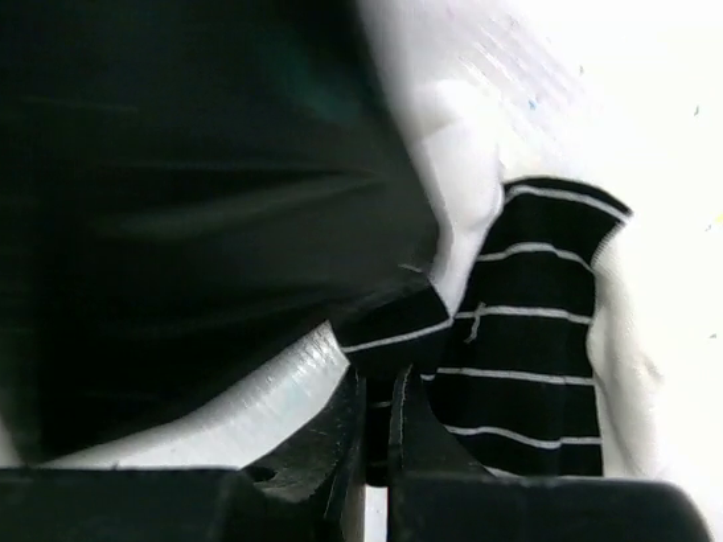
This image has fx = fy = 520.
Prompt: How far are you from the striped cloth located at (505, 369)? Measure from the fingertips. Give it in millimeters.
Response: 34

